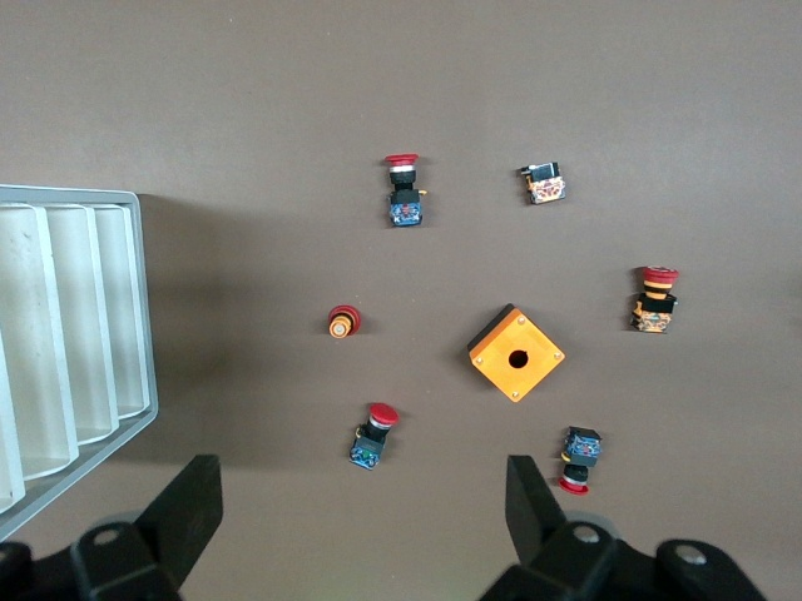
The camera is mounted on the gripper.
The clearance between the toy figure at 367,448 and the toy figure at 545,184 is 29.8cm.
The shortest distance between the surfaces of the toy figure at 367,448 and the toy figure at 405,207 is 22.3cm.
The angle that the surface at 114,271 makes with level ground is 79 deg.
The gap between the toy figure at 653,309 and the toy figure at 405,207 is 26.1cm.
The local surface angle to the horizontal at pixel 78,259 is 45 deg.
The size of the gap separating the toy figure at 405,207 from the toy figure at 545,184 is 11.1cm.
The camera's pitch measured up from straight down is 11 deg.
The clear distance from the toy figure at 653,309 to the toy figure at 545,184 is 12.9cm.
